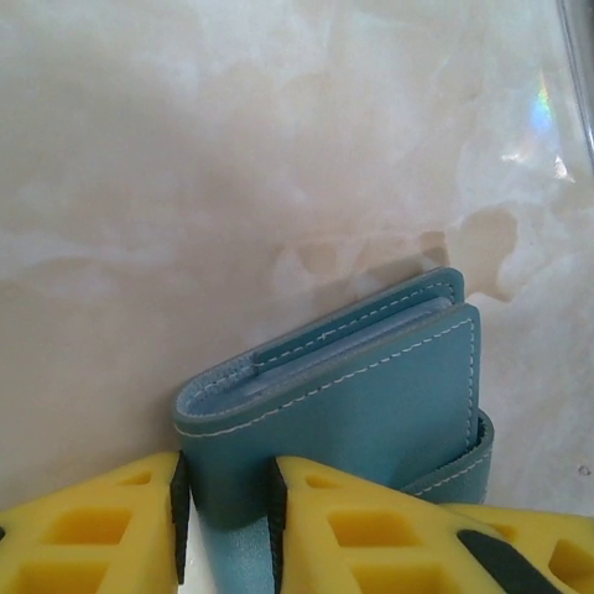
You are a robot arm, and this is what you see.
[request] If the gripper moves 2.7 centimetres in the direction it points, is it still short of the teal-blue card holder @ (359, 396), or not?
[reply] No
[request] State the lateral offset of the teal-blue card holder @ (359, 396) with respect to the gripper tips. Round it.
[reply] Maybe 3 centimetres to the right.
